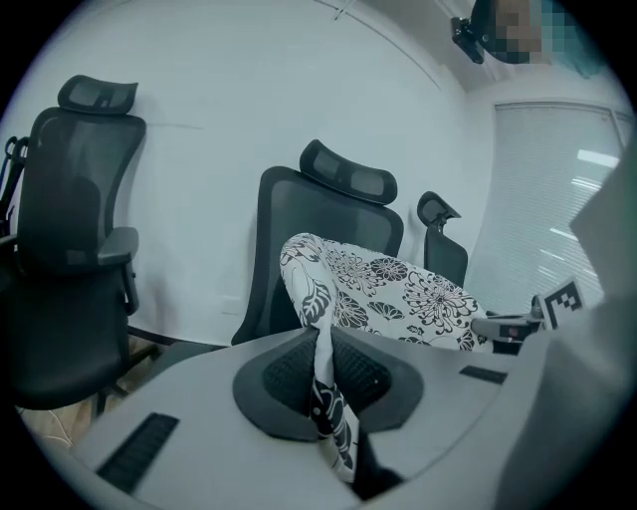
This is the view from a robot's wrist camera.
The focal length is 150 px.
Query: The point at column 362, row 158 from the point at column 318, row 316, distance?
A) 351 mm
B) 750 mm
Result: A) 351 mm
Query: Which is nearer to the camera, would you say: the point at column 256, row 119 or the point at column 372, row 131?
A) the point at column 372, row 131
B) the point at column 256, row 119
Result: B) the point at column 256, row 119
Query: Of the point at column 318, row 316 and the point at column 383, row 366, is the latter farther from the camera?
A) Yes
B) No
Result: B) No
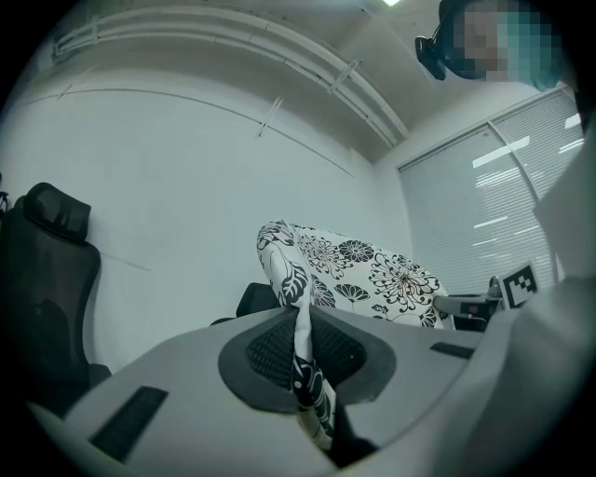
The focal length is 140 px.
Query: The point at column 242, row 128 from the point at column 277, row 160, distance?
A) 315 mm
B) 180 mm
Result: A) 315 mm
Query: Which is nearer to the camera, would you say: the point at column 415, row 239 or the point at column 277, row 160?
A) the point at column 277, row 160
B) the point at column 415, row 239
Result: A) the point at column 277, row 160
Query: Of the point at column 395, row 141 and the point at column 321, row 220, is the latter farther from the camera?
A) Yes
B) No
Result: B) No
